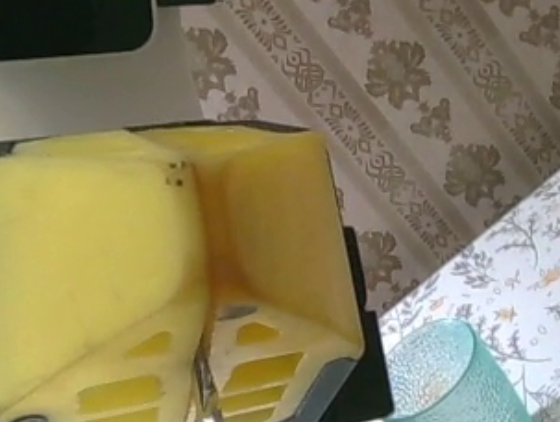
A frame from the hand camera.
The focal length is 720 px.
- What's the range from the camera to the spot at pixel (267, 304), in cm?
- It's roughly 7.9 cm from the lens.
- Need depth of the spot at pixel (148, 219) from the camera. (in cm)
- The camera is 7.7 cm from the spot at pixel (148, 219).
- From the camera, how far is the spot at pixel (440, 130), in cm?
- 74.1 cm.
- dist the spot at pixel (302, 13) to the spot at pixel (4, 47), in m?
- My estimate is 0.568 m.
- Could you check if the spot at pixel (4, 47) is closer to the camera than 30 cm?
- yep
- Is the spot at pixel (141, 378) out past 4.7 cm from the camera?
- yep
